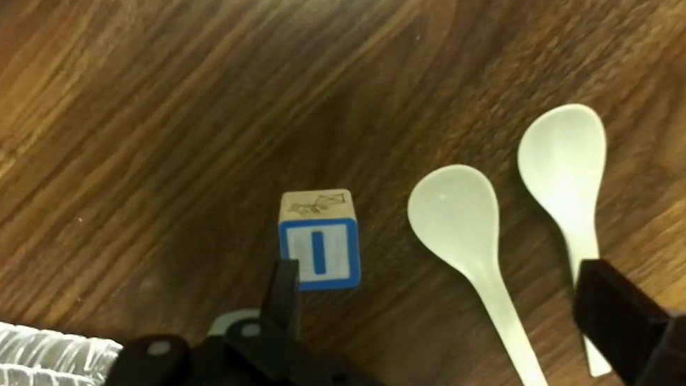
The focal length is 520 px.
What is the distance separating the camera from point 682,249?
242 millimetres

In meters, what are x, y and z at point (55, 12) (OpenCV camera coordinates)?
(-0.104, -0.065, 0.189)

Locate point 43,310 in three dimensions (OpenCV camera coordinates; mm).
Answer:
(-132, 52, 226)

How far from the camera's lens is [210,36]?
19.5 centimetres

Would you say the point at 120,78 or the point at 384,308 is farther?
the point at 384,308

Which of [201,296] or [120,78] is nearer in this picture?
[120,78]

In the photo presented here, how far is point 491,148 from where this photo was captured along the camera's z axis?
0.217 m

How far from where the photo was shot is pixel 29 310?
8.87 inches

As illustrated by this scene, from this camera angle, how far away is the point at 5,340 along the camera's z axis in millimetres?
197

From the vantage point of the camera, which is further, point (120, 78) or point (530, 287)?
point (530, 287)

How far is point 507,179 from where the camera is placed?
222 mm

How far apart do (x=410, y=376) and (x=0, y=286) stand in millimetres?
191

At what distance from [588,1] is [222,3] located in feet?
0.456

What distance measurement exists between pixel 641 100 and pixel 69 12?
8.87 inches

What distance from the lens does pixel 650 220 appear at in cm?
23.5

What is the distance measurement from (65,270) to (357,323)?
0.130 metres

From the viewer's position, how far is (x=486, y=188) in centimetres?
21.5
